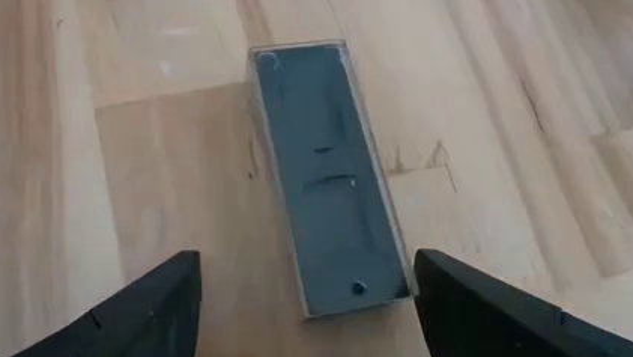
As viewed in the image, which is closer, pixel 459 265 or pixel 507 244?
pixel 459 265

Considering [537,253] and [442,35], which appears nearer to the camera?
[537,253]

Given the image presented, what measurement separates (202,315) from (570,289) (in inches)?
3.56

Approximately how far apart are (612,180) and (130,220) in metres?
0.129

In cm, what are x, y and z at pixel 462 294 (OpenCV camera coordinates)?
(2.5, 2.0, 8.8)

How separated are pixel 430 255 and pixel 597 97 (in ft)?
0.280

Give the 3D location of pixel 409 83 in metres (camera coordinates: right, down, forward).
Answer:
(0.025, -0.026, 0.139)

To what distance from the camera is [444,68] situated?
144mm

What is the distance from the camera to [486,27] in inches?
6.05

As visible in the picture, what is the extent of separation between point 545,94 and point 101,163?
0.124 m

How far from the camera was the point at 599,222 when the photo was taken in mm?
136

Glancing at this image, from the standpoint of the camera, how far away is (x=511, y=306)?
80mm

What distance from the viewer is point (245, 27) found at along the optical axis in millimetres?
135

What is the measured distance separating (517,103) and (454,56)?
0.073 feet

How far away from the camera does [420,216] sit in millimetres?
125

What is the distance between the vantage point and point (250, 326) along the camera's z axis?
0.105 metres

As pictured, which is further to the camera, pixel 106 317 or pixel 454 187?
pixel 454 187

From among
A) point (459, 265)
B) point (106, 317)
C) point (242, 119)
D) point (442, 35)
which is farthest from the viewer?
point (442, 35)

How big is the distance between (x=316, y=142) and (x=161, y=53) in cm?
4.9

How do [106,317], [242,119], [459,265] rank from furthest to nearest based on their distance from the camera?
[242,119]
[459,265]
[106,317]

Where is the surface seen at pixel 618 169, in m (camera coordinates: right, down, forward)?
(0.083, -0.002, 0.144)

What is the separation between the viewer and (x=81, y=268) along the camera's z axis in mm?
101

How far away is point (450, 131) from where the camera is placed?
136mm
